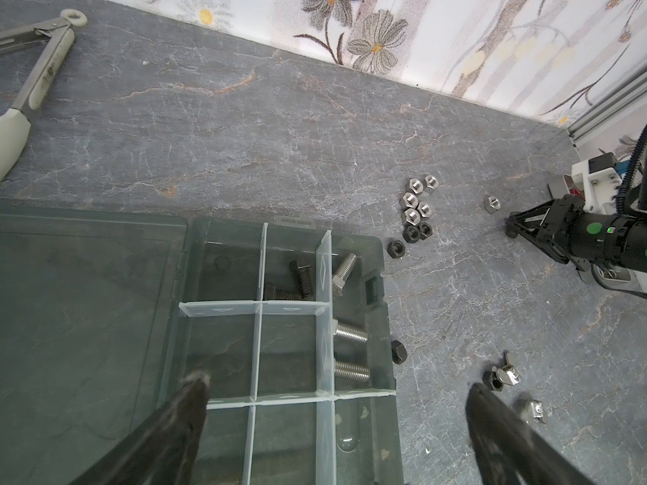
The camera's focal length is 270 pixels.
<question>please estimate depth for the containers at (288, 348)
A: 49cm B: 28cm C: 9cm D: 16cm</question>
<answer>B</answer>
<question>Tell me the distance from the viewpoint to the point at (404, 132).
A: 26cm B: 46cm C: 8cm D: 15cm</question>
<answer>B</answer>
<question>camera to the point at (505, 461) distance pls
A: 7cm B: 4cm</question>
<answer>A</answer>
